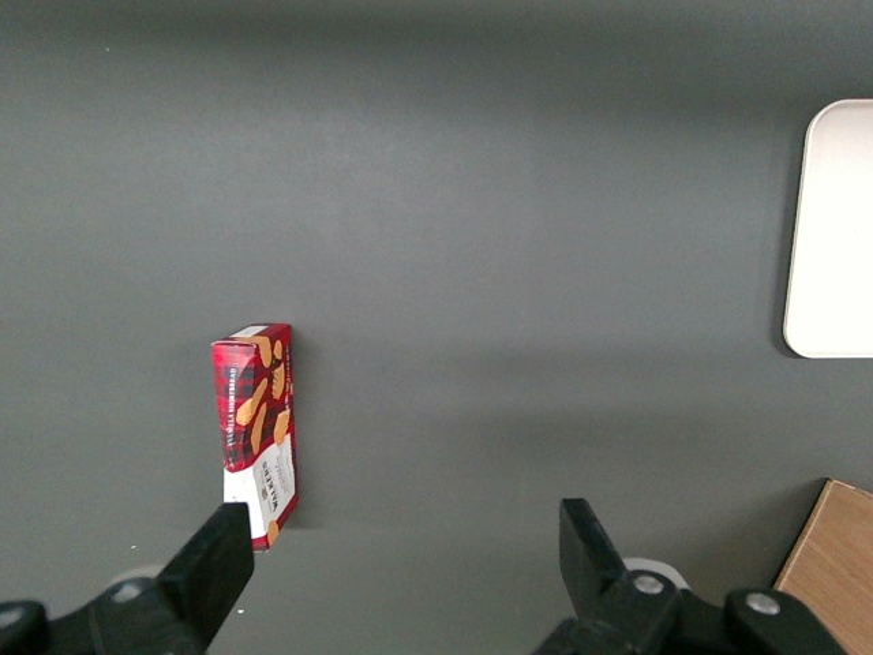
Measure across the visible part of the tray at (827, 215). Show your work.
Real size ≈ 25.1 cm
Edges: (827, 107), (827, 358)
Apparent size = 358 − 107 = 251 px
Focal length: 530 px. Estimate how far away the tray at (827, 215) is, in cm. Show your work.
Depth = focal length × real size ÷ apparent size = 530 × 25.1 ÷ 251 = 53.0 cm
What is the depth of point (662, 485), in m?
0.574
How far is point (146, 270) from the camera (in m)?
0.530
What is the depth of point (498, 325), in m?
0.544
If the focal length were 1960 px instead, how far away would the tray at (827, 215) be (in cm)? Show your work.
Depth = focal length × real size ÷ apparent size = 1960 × 25.1 ÷ 251 = 196.0 cm
